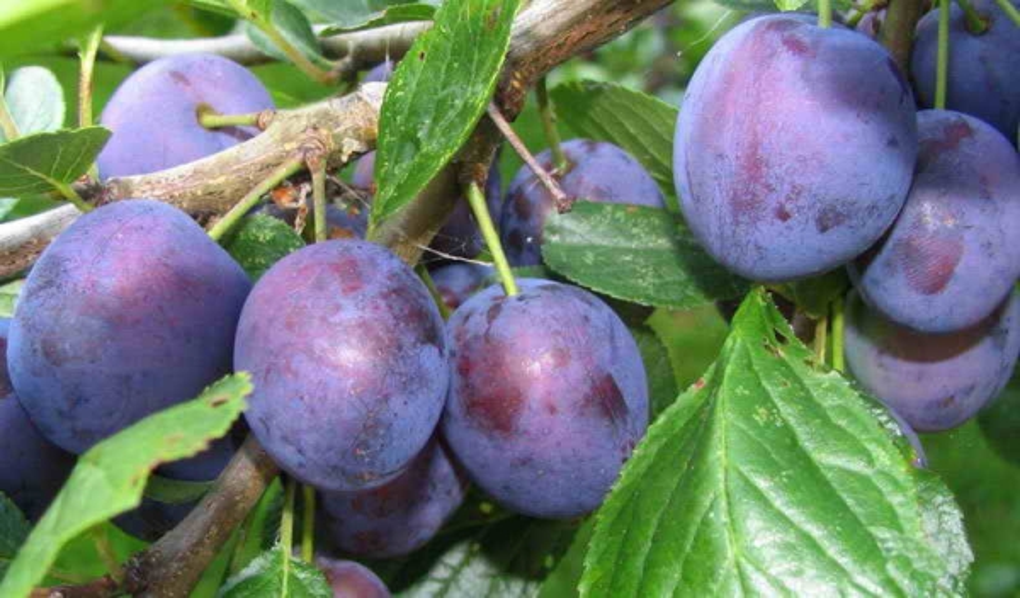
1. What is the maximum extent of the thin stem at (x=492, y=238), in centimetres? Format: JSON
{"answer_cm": 1.9}
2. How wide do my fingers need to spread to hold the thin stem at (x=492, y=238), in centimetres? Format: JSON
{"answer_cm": 0.2}
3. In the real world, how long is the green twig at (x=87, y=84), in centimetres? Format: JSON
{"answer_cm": 2.6}
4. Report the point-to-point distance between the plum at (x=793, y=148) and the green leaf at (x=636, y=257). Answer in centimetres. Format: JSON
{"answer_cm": 5.4}
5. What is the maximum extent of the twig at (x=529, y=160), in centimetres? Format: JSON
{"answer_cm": 2.0}
